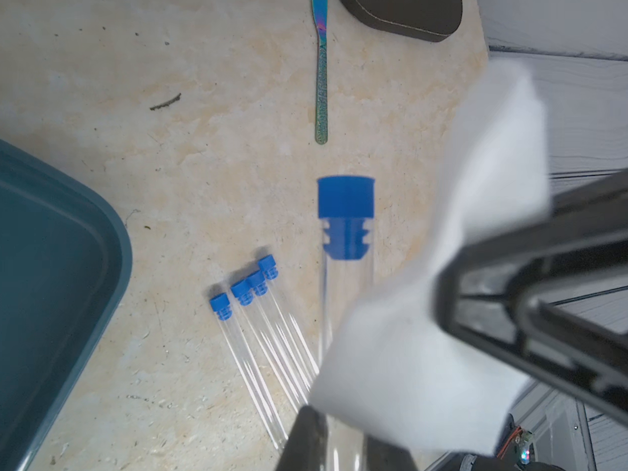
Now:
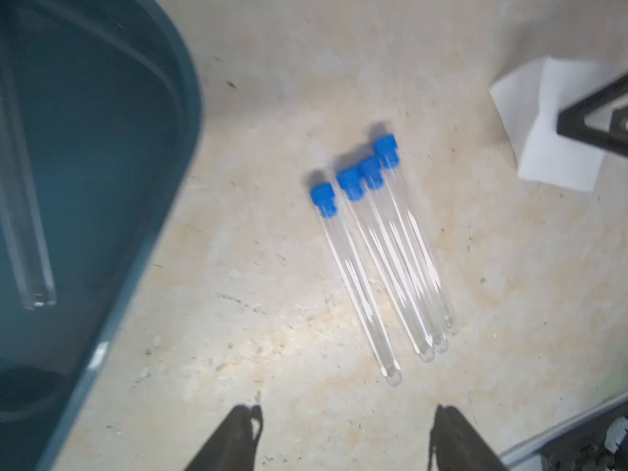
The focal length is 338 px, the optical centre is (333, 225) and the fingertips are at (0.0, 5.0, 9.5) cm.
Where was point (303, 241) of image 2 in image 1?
[204, 340]
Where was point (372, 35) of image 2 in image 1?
[254, 190]
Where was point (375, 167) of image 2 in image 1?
[260, 279]
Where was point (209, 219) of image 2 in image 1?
[123, 331]
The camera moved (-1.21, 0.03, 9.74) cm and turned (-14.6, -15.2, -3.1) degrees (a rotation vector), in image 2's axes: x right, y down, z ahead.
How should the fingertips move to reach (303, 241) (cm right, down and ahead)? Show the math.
In image 1: (204, 340)
Lens distortion: small
Corrected for the turn = (204, 340) rotated by (14.6, 15.2, 3.1) degrees = (300, 241)
Disparity in x = 300 - 303 = -3 px, too small to triangulate
Estimated depth ~ 23.3 cm
Right of the camera = (x - centre x) * depth / focal length = (303 - 333) * 23.3 / 338 = -2.1 cm
Down from the camera = (y - centre y) * depth / focal length = (241 - 225) * 23.3 / 338 = 1.1 cm
Offset = (right, down, depth) - fingertips = (-2.1, 1.1, 23.3) - (0.0, 5.0, 9.5) = (-2.1, -3.9, 13.8) cm
Between the fingers? no
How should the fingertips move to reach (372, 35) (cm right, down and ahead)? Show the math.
In image 1: (254, 190)
Lens distortion: small, but non-square pixels can throw off triangulation
Estimated depth ~ 22.5 cm
Right of the camera ~ 2.6 cm
Down from the camera ~ -11.9 cm
Offset = (right, down, depth) - fingertips = (2.6, -11.9, 22.5) - (0.0, 5.0, 9.5) = (2.6, -16.9, 13.0) cm
Between the fingers? no
